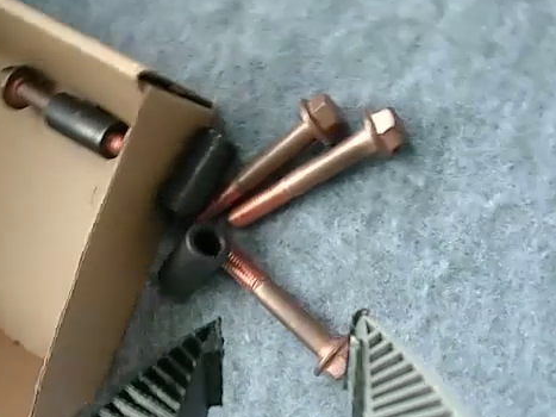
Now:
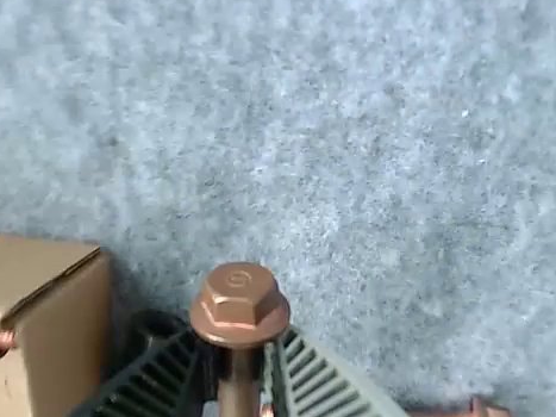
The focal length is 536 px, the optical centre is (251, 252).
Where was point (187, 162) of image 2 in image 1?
[279, 26]
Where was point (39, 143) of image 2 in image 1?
out of view
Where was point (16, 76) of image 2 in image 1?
out of view
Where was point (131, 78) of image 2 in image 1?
out of view
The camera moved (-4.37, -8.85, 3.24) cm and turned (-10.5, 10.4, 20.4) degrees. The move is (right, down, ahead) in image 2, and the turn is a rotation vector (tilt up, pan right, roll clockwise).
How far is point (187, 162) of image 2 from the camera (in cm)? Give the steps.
Match in image 1: (279, 26)
Lens distortion: small
Corrected for the turn = (279, 26) rotated by (10.5, -10.4, -20.4) degrees = (71, -82)
Shift in y = -82 - 162 = -244 px
Pixels from centre = -82 - 252 = -334 px
Depth = (focal length * move down - pixels from centre * move ahead) / shift = (536 * (-8.85) - (-334) * 3.24) / (-244) = (-4743.6 - (-1082.16)) / (-244) = -3661.44 / (-244) = 15.0 cm
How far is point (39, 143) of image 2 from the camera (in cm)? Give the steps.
Match in image 1: out of view, so can't triangulate
Depth by eye: about 15.8 cm
